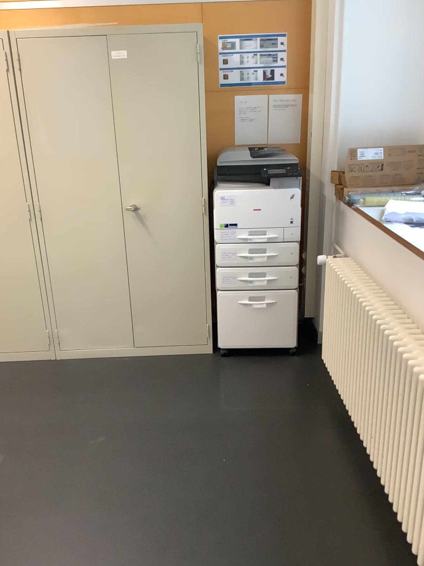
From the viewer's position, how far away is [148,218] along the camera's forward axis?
3013 millimetres

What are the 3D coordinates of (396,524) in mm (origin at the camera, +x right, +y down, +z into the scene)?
(675, 883, 1899)

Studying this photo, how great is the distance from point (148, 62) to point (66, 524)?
87.9 inches

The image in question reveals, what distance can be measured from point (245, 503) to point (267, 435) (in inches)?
18.4

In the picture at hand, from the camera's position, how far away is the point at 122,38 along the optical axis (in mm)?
2692

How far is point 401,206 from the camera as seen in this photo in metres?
2.53

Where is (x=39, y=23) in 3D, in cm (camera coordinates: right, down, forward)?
(-104, -156, 310)

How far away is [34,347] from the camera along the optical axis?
3.27 m

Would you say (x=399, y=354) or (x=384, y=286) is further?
(x=384, y=286)

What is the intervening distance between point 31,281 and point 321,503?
206 cm

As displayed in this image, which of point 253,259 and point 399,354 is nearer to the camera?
point 399,354

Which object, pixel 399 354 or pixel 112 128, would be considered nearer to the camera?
pixel 399 354

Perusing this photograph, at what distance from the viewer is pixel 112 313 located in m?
3.22

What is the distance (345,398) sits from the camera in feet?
8.03

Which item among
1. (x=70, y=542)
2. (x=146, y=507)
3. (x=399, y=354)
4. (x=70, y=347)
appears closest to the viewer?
(x=399, y=354)

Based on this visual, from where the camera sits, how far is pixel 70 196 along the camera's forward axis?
2965 mm

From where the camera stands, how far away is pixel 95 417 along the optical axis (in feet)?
8.68

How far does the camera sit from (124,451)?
2.38 m

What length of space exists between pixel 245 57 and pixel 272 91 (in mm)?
263

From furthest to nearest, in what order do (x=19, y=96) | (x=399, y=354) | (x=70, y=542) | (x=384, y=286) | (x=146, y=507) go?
1. (x=19, y=96)
2. (x=384, y=286)
3. (x=146, y=507)
4. (x=70, y=542)
5. (x=399, y=354)

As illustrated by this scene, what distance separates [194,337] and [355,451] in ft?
4.20

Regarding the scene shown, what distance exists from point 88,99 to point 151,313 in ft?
4.23

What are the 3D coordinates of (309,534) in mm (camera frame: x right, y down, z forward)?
(354, 915, 1890)
